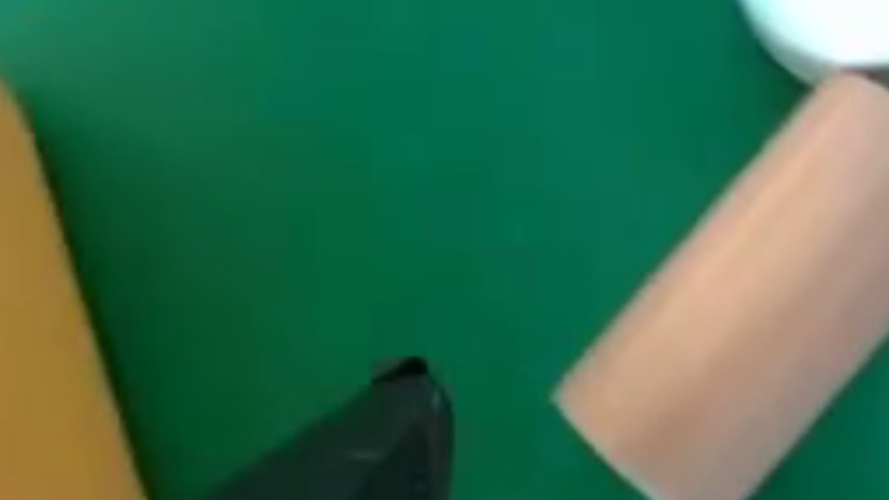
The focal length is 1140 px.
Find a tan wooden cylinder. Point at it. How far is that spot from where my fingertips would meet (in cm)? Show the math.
Where the fingertips would meet: pixel (712, 413), depth ≈ 11.0 cm
Tan wooden cylinder: pixel (775, 302), depth ≈ 16.1 cm
Ahead = object depth - fingertip depth = 16.1 - 11.0 = 5.1 cm
Right of the fingertips ≈ 1.4 cm
Down from the fingertips ≈ -0.7 cm
Total distance = √(ahead² + right² + down²) = √(5.1² + 1.4² + (-0.7)²) = 5.3 cm
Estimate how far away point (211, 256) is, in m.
0.220
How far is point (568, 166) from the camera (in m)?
0.212
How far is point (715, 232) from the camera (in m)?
0.167
